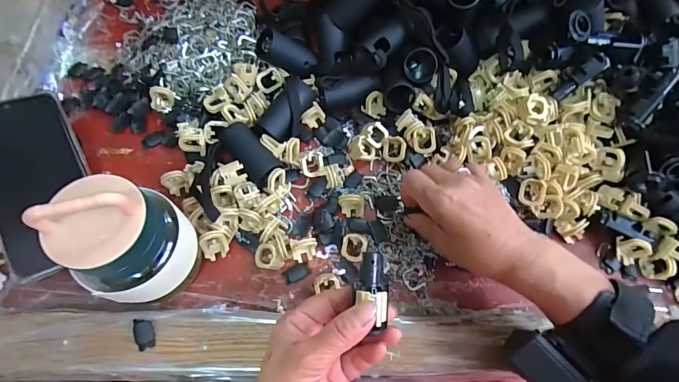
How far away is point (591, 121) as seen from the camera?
349mm

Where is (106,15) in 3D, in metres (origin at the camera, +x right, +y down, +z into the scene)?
(-0.268, -0.202, 0.427)

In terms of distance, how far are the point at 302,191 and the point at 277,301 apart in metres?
0.104

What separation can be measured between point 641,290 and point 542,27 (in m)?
0.267

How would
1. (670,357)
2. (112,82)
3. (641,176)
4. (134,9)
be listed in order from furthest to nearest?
(134,9) → (112,82) → (641,176) → (670,357)

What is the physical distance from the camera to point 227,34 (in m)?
0.407

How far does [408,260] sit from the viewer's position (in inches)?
13.09

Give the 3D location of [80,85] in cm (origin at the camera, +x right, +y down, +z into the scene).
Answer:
(-27.0, -11.0, 38.7)

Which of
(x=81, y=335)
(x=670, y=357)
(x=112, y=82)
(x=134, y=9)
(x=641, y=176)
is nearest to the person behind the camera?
(x=670, y=357)

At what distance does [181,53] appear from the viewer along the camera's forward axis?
15.15 inches

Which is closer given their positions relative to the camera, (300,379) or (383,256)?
(300,379)

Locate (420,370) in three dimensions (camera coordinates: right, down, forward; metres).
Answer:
(0.063, 0.139, 0.287)

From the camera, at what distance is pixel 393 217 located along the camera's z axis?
13.65 inches

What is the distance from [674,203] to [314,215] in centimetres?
32.0

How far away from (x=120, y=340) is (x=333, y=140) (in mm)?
250

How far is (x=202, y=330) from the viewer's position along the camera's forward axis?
28.9cm

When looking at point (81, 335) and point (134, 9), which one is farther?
point (134, 9)

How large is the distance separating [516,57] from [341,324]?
0.969 feet

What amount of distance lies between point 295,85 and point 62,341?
0.282 meters

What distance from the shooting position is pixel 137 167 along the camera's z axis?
0.360 metres

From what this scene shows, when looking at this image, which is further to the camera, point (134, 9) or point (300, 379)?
point (134, 9)

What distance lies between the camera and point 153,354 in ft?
0.922

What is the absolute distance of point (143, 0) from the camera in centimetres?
43.7
